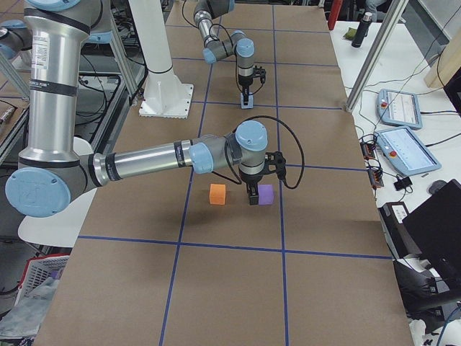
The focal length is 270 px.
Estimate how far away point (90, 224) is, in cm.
105.9
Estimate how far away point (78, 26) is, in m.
0.537
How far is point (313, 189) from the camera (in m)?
1.157
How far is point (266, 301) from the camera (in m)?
0.904
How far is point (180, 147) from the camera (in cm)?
74.6
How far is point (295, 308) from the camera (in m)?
0.891
